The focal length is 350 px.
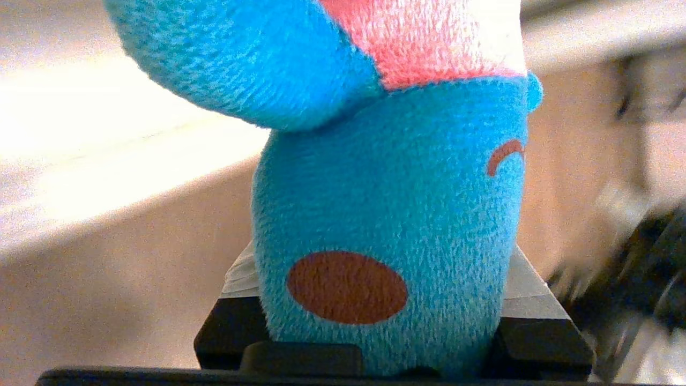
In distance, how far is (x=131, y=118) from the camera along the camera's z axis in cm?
50.2

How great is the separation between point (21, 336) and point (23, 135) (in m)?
0.286

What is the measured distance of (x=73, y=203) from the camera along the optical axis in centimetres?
46.7

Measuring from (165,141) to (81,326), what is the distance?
0.312 m

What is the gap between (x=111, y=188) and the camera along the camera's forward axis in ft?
1.616

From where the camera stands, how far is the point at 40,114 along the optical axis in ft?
1.458

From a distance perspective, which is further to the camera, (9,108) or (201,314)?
(201,314)

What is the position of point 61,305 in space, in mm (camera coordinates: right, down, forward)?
(-424, 160, 511)

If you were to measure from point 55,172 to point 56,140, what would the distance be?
4.3 centimetres

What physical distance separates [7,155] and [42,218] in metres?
0.086

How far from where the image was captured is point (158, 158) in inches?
20.71

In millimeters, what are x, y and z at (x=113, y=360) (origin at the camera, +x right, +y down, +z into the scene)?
(-370, 260, 547)

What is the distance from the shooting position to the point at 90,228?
481mm

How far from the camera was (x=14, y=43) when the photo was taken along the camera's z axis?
0.421 metres

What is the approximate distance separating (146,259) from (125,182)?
5.78 inches

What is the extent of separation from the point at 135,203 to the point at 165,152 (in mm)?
89

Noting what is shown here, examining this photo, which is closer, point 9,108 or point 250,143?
point 9,108

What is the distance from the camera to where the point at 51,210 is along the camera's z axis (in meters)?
0.454

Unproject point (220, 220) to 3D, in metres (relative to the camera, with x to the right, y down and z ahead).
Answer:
(-0.227, 0.040, 0.631)

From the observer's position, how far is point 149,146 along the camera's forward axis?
20.35 inches
